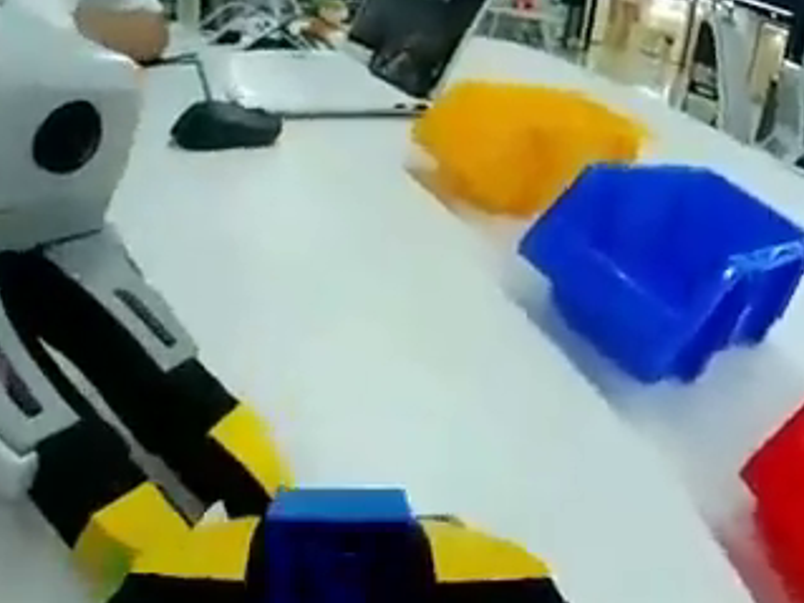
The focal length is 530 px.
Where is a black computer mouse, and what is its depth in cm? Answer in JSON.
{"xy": [210, 124], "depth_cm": 44.4}
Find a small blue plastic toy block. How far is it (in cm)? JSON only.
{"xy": [338, 546], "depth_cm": 9.9}
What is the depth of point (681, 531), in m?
0.163
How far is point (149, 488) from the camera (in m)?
0.119
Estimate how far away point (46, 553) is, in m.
0.141
